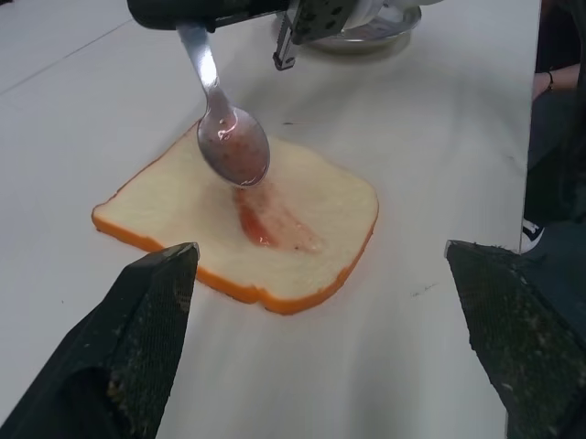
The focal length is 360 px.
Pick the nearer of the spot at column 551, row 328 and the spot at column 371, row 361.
the spot at column 551, row 328
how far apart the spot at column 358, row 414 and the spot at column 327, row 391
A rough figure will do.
16 mm
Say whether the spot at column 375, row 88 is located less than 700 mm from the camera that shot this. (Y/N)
Y
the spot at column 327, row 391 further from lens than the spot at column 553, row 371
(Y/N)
Y
